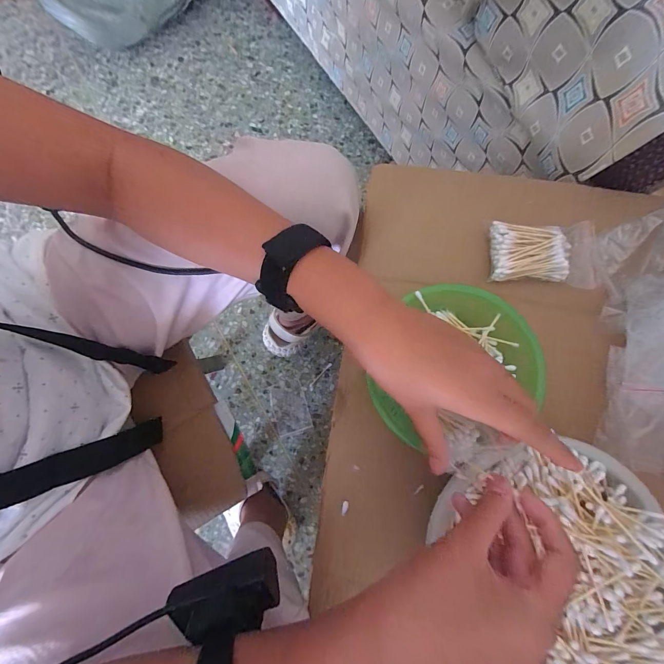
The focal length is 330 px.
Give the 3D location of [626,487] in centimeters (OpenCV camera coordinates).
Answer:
(23.8, 12.6, 27.0)

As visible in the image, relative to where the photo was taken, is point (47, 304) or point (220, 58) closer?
point (47, 304)

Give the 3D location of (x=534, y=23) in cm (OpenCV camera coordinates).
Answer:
(23.4, -35.6, 38.6)

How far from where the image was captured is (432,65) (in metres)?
0.561

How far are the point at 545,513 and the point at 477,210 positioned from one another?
0.310m

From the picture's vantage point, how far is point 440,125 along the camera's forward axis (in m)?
0.624

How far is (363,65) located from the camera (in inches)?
28.56

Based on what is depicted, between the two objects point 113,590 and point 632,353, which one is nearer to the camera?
point 113,590

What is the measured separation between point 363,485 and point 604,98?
1.566ft

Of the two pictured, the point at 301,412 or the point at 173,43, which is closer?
the point at 301,412

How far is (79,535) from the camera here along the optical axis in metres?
0.299

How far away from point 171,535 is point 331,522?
0.499ft

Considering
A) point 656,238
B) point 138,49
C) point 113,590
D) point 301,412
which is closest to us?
point 113,590

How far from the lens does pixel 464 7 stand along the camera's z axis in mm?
463

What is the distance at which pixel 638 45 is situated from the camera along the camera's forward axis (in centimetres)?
31.9

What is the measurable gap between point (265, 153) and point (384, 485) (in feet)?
1.062

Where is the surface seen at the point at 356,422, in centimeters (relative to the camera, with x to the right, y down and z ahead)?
(2.5, 9.3, 34.7)

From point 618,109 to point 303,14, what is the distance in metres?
0.811

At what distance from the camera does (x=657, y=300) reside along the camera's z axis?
32.9cm

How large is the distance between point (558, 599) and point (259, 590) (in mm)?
178

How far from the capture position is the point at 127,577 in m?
0.280

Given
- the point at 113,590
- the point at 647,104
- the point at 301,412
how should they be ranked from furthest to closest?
the point at 301,412 > the point at 647,104 > the point at 113,590

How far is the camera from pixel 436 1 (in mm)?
503
